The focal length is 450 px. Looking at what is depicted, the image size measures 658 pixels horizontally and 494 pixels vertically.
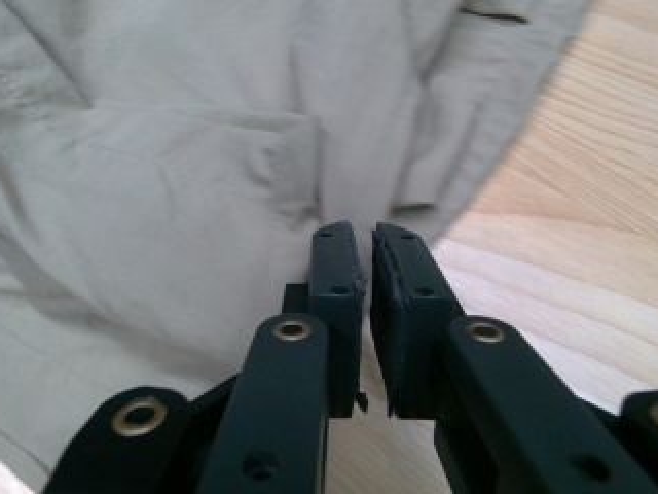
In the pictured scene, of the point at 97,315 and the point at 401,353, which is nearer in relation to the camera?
the point at 401,353

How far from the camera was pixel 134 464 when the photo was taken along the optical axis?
2.01 inches

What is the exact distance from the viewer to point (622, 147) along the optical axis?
0.150m

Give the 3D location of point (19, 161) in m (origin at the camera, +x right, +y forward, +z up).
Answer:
(-0.089, 0.127, 0.025)

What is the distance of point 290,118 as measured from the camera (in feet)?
0.449

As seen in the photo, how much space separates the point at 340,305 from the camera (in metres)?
0.075

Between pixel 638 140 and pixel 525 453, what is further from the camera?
pixel 638 140

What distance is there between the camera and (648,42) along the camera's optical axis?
17.6 centimetres

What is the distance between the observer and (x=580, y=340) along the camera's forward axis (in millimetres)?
118

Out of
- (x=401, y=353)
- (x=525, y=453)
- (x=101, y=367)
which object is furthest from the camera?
(x=101, y=367)

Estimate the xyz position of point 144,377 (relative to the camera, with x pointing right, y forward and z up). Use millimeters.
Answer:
(-40, 97, -28)

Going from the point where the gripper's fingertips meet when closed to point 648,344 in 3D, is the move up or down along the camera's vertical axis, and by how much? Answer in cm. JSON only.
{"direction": "down", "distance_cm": 1.9}

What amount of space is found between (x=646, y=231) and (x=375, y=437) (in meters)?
0.102

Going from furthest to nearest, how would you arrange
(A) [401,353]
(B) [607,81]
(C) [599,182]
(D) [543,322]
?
(B) [607,81] > (C) [599,182] > (D) [543,322] > (A) [401,353]

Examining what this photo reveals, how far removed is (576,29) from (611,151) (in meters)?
0.063

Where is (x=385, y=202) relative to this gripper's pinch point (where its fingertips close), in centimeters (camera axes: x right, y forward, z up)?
(0.7, 0.8, 1.8)

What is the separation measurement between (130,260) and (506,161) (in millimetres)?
116

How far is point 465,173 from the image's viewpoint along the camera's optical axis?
13.5cm

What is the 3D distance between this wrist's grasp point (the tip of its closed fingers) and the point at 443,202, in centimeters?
3.4

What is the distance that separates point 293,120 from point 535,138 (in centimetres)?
8.3

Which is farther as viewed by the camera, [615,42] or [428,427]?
[615,42]

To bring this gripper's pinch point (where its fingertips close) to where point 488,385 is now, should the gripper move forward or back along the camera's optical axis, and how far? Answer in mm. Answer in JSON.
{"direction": "back", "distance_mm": 55}

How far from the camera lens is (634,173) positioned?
5.70 inches

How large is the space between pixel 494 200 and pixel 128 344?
0.359ft

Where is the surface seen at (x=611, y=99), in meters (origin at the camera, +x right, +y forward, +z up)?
(0.102, 0.161, 0.053)

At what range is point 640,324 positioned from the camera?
121 millimetres
